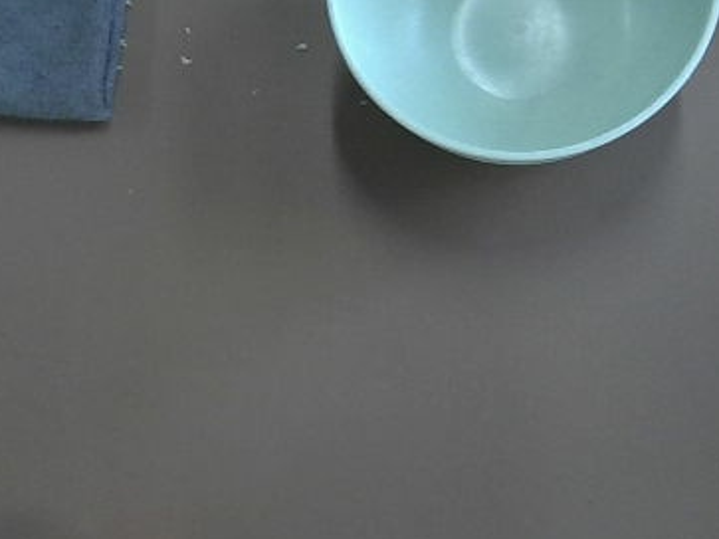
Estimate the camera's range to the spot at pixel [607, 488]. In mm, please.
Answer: 336 millimetres
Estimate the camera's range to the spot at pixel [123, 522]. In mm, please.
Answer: 363 millimetres
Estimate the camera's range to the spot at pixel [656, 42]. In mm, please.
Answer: 331 millimetres
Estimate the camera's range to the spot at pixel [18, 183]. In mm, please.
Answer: 391 millimetres
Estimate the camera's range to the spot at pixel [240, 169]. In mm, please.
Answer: 377 millimetres
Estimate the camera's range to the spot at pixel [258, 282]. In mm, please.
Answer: 369 millimetres
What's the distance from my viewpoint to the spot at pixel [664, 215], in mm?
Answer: 347 millimetres
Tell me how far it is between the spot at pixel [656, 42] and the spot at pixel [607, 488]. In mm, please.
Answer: 165 millimetres
